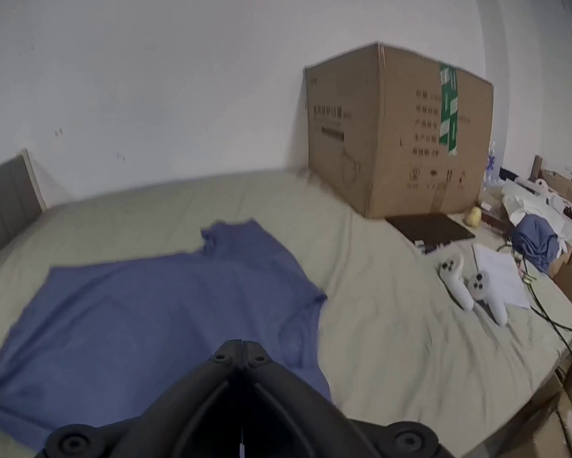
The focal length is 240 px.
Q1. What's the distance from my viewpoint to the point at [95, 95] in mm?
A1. That's 778 mm.

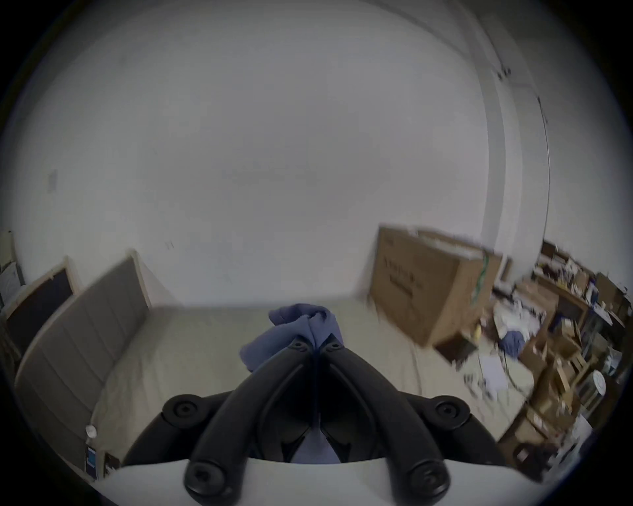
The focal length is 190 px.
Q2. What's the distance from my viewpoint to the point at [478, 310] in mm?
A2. That's 790 mm.

